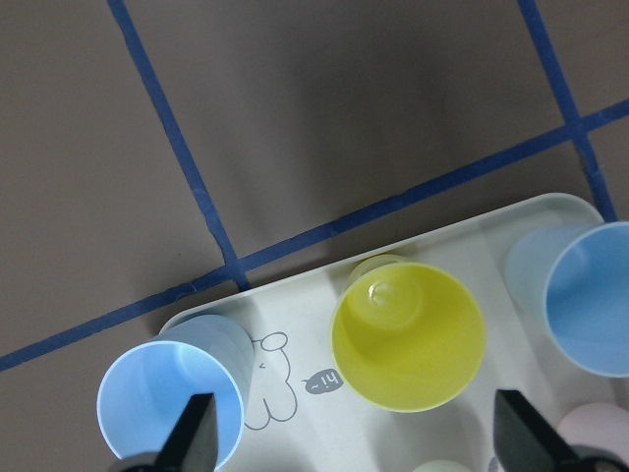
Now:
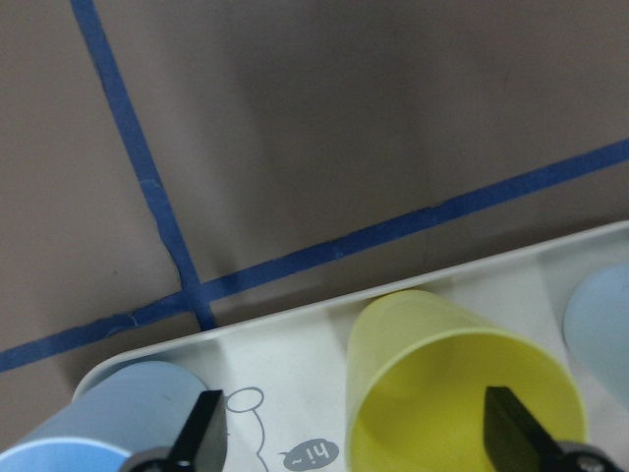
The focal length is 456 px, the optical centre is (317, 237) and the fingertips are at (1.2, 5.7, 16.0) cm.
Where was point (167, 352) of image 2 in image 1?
[217, 308]
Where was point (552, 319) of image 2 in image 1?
[496, 272]
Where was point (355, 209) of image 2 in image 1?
[342, 200]
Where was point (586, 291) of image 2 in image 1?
[517, 249]
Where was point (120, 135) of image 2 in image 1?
[177, 160]
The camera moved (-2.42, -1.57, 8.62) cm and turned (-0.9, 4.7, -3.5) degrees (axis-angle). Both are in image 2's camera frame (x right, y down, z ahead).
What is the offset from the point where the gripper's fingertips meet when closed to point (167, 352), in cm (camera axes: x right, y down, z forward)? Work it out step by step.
Same point in image 1: (217, 308)
Lens distortion: small
Without the rotation = (217, 308) rotated by (0.9, -4.7, 3.5) degrees = (173, 295)
Disparity in y = 295 - 352 = -57 px
Pixels from centre = 295 - 237 = 58 px
Depth = (focal length * move down - pixels from centre * move ahead) / disparity = (456 * (-1.57) - 58 * 8.62) / (-57) = (-715.92 - 499.96) / (-57) = -1215.88 / (-57) = 21.3 cm
Right of the camera = (x - centre x) * depth / focal length = (167 - 317) * 21.3 / 456 = -7.0 cm
Down from the camera = (y - centre y) * depth / focal length = (352 - 237) * 21.3 / 456 = 5.4 cm
Offset = (right, down, depth) - fingertips = (-7.0, 5.4, 21.3) - (1.2, 5.7, 16.0) = (-8.2, -0.3, 5.3) cm
If I closed now, would that point be between the fingertips? no
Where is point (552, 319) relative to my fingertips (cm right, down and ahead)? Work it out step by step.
Same point in image 1: (496, 272)
Lens distortion: small
Without the rotation = (496, 272) rotated by (0.9, -4.7, 3.5) degrees = (452, 273)
Disparity in x = 452 - 552 = -100 px
Pixels from centre = 452 - 317 = 135 px
Depth = (focal length * move right - pixels from centre * move ahead) / disparity = (456 * (-2.42) - 135 * 8.62) / (-100) = (-1103.52 - 1163.7) / (-100) = -2267.22 / (-100) = 22.7 cm
Right of the camera = (x - centre x) * depth / focal length = (552 - 317) * 22.7 / 456 = 11.7 cm
Down from the camera = (y - centre y) * depth / focal length = (319 - 237) * 22.7 / 456 = 4.1 cm
Offset = (right, down, depth) - fingertips = (11.7, 4.1, 22.7) - (1.2, 5.7, 16.0) = (10.5, -1.6, 6.7) cm
If I closed now, would that point be between the fingertips? no
